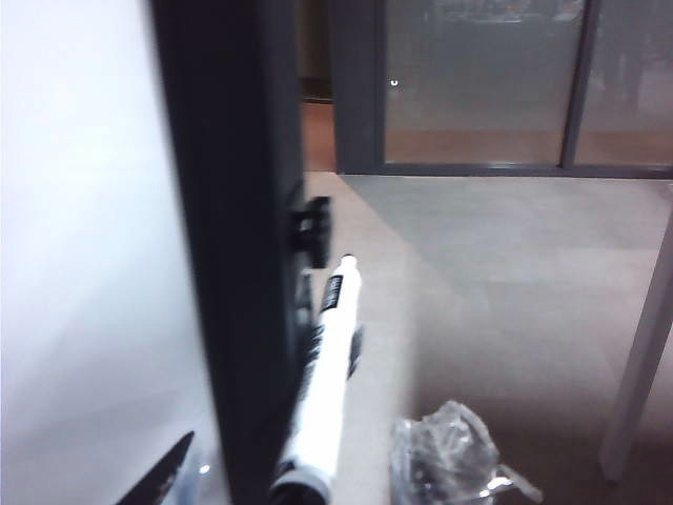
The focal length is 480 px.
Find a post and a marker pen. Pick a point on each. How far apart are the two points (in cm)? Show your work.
Post: at (237, 263), depth ≈ 14.6 cm
Marker pen: at (329, 369), depth ≈ 16.1 cm
Gap in the image plane ≈ 4.6 cm
Depth gap = 16.1 − 14.6 = 1.5 cm
Straight-line distance = √(gap in the image plane² + depth gap²) = √(4.6² + 1.5²) = 4.8 cm
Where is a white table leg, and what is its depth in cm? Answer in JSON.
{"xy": [635, 379], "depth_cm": 96.6}
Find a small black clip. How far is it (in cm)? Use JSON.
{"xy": [311, 226], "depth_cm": 14.5}
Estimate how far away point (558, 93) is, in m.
2.59
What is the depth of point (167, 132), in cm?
14.4
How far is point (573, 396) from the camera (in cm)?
130.2
